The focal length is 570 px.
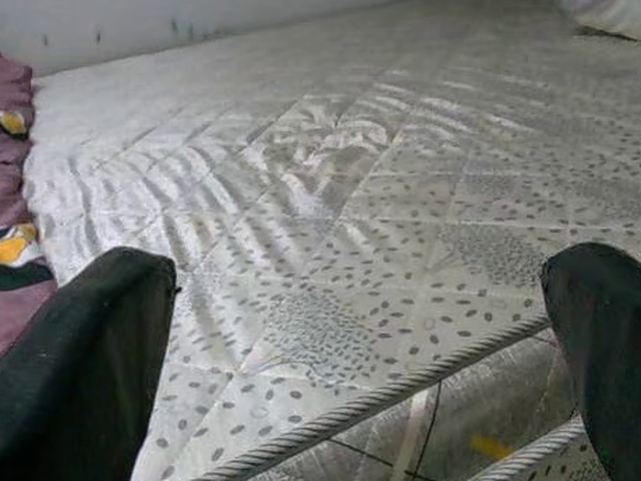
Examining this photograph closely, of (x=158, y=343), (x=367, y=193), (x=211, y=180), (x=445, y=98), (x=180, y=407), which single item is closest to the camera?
(x=158, y=343)

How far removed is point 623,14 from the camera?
0.906 meters

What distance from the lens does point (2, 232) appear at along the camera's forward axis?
0.519m

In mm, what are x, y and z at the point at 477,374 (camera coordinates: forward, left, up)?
(329, -91, -78)

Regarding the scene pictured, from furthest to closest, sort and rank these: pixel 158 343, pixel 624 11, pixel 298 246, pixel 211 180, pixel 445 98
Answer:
pixel 624 11 > pixel 445 98 > pixel 211 180 > pixel 298 246 > pixel 158 343

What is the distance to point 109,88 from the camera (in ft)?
3.577

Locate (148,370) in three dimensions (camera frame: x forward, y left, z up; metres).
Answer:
(0.089, 0.027, -0.020)

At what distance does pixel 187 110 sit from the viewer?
2.869 feet

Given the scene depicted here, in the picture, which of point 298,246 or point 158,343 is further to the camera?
point 298,246

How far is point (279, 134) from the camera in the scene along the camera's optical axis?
720 mm

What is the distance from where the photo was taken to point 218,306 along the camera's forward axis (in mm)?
414

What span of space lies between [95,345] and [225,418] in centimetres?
26.8

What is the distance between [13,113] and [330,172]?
578 mm

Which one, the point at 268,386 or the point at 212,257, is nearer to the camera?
the point at 268,386

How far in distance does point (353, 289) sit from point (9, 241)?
0.318 m

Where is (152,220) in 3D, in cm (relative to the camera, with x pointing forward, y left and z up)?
(55.3, 16.4, 1.9)

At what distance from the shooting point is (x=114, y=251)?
9.2 centimetres

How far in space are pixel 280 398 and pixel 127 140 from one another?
0.572 metres

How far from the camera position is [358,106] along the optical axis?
2.553 ft

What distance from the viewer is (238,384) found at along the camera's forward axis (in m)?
0.341

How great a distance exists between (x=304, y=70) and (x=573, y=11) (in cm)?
48.4

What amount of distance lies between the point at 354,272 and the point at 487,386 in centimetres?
13.6
